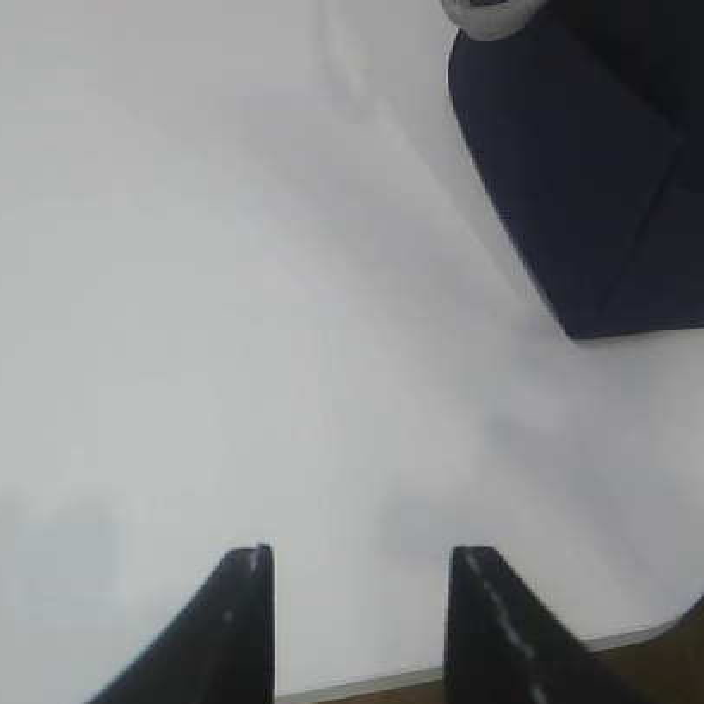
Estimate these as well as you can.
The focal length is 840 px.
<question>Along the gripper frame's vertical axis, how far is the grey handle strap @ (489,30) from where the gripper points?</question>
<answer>up 3.3 inches</answer>
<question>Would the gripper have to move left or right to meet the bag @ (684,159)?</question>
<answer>right</answer>
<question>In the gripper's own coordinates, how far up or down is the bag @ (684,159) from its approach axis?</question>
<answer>up 1.8 inches</answer>
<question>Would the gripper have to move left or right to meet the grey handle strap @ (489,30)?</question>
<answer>right</answer>
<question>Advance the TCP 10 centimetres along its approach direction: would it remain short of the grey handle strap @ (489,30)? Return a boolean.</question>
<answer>true</answer>
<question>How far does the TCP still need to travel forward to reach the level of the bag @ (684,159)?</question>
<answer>7.4 inches</answer>
